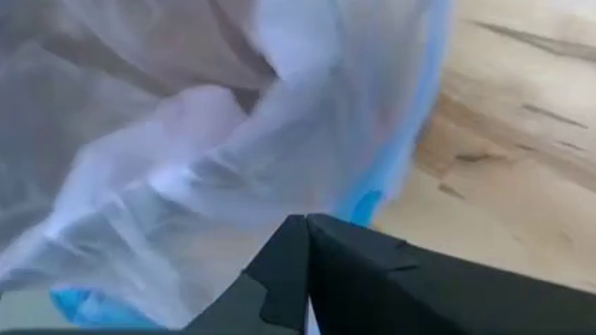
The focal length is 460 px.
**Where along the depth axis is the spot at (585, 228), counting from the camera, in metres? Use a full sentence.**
From the lens, the spot at (585, 228) is about 0.279 m away.

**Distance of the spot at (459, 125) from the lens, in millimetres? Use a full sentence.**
The camera sees the spot at (459, 125) at a depth of 312 mm.

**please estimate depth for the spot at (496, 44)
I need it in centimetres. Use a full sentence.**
The camera is separated from the spot at (496, 44) by 30.3 cm.

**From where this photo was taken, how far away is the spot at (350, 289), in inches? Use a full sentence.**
The spot at (350, 289) appears at a camera distance of 2.8 in.

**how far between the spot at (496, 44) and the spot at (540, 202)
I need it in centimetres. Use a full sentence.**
The spot at (496, 44) and the spot at (540, 202) are 10.4 cm apart.

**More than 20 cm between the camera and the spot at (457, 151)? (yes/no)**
Yes.

